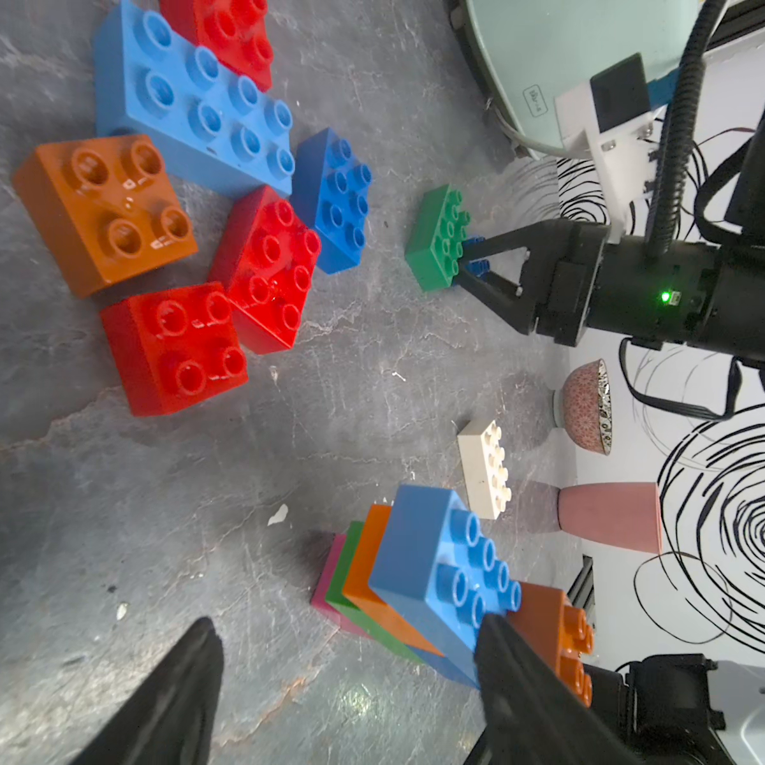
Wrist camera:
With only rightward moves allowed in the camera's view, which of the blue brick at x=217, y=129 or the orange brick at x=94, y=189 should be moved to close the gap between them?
the orange brick
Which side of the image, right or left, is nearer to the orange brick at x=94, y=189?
left
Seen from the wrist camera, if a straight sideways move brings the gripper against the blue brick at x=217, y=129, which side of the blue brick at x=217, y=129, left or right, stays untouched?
left
